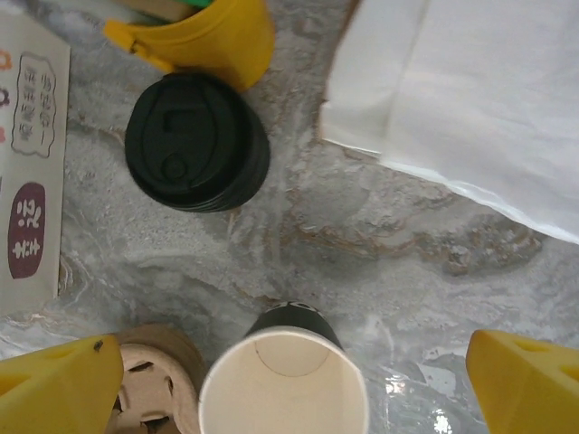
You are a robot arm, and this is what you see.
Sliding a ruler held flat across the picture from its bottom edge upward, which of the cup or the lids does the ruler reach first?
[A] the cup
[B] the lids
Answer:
[A] the cup
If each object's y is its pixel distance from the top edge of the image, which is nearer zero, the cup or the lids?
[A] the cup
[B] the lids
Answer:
[B] the lids
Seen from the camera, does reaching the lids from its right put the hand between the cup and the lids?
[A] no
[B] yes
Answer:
[B] yes
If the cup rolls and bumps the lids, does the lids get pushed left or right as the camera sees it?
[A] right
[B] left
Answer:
[B] left
